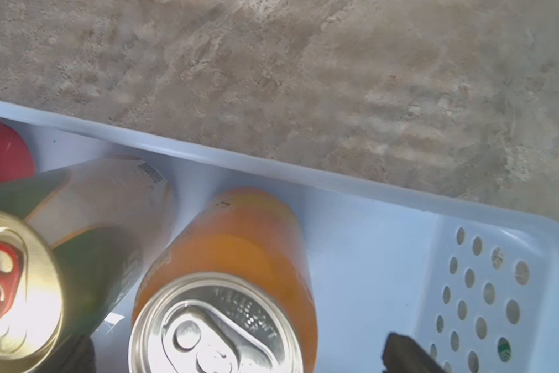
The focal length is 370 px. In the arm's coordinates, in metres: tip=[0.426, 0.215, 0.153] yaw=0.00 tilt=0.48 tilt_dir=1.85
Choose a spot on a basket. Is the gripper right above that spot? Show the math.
Basket: at (458, 274)
Where the gripper would land: (248, 317)
Offset right in the image: about 0.096 m
Offset up in the image: about -0.012 m (as if seen from straight overhead; perspective puts the point's pixel above the landing spot)
Image right, in the arm's axes = (cos(yaw), sin(yaw)) = (cos(0.00), sin(0.00)) = (1.000, 0.000)
Image up, in the arm's axes = (-sin(yaw), cos(yaw)) = (0.000, 1.000)
Move = offset right * image right + offset up * image up = 0.096 * (1.000, 0.000) + (-0.012) * (0.000, 1.000) = (0.096, -0.012) m
Goal = tip + move = (0.426, 0.215) + (0.096, -0.012) = (0.522, 0.203) m
Distance to move = sqrt(0.096^2 + (-0.012)^2) = 0.097 m
Lined up (within 0.02 m)? 0.097 >= 0.02, so no
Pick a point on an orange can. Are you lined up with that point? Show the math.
Orange can: at (222, 346)
Where the gripper would land: (248, 317)
Offset right in the image: about -0.008 m
Offset up in the image: about -0.009 m
Image right, in the arm's axes = (cos(yaw), sin(yaw)) = (cos(0.00), sin(0.00)) = (1.000, 0.000)
Image up, in the arm's axes = (-sin(yaw), cos(yaw)) = (0.000, 1.000)
Move = offset right * image right + offset up * image up = -0.008 * (1.000, 0.000) + (-0.009) * (0.000, 1.000) = (-0.008, -0.009) m
Goal = tip + move = (0.426, 0.215) + (-0.008, -0.009) = (0.418, 0.206) m
Distance to move = sqrt((-0.008)^2 + (-0.009)^2) = 0.012 m
Lined up (within 0.02 m)? 0.012 < 0.02, so yes
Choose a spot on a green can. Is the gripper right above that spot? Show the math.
Green can: at (41, 253)
Where the gripper would land: (248, 317)
Offset right in the image: about -0.068 m
Offset up in the image: about 0.014 m
Image right, in the arm's axes = (cos(yaw), sin(yaw)) = (cos(0.00), sin(0.00)) = (1.000, 0.000)
Image up, in the arm's axes = (-sin(yaw), cos(yaw)) = (0.000, 1.000)
Move = offset right * image right + offset up * image up = -0.068 * (1.000, 0.000) + 0.014 * (0.000, 1.000) = (-0.068, 0.014) m
Goal = tip + move = (0.426, 0.215) + (-0.068, 0.014) = (0.358, 0.229) m
Distance to move = sqrt((-0.068)^2 + 0.014^2) = 0.069 m
Lined up (within 0.02 m)? 0.069 >= 0.02, so no
